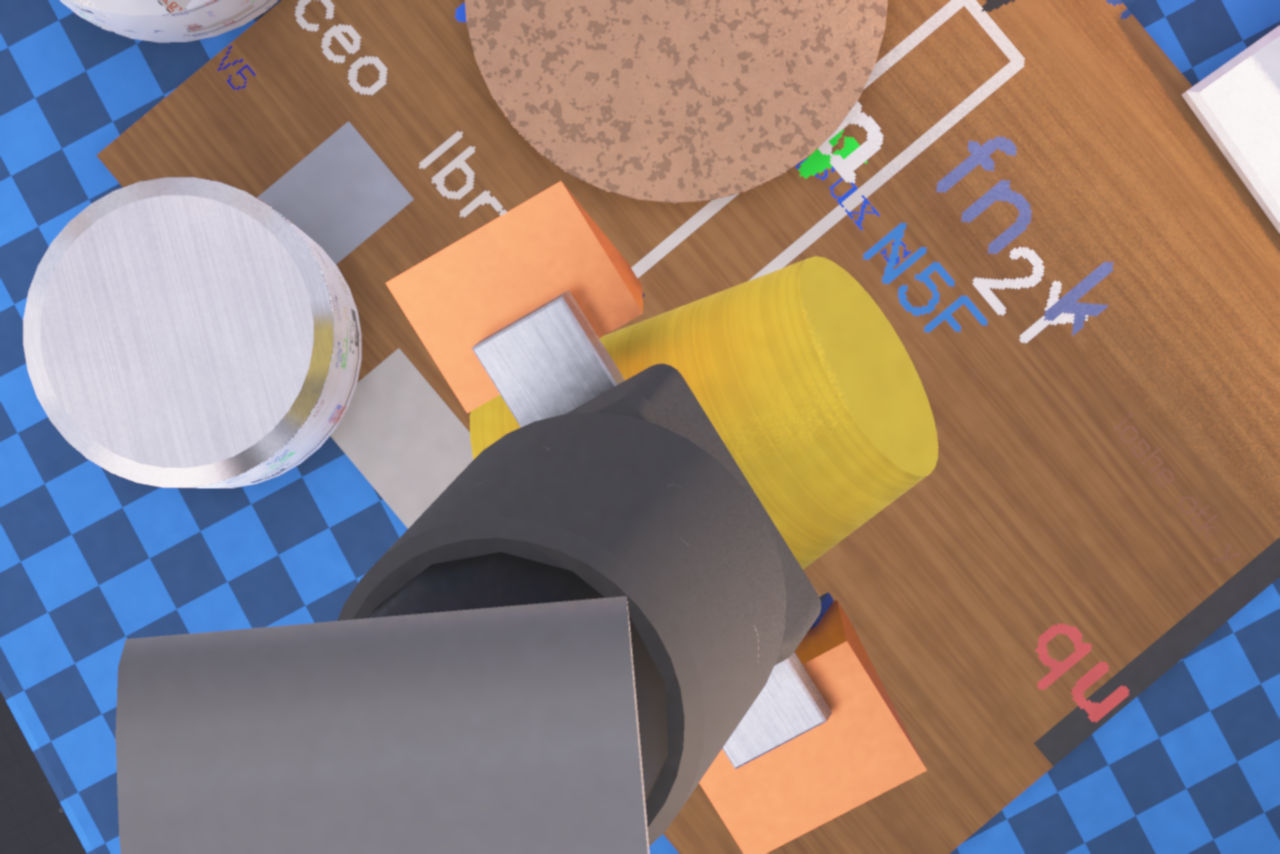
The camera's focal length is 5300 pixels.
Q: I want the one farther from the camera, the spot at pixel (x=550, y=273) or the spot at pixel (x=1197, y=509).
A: spot at pixel (x=1197, y=509)
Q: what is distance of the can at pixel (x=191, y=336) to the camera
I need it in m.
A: 1.12
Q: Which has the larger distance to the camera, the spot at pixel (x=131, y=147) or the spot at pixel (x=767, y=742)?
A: spot at pixel (x=131, y=147)
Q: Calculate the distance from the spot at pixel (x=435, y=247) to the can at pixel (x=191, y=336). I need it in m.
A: 0.13
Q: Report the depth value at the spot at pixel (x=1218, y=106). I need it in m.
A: 1.23
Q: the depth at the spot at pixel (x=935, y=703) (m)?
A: 1.24
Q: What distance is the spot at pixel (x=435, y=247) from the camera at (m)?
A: 1.24
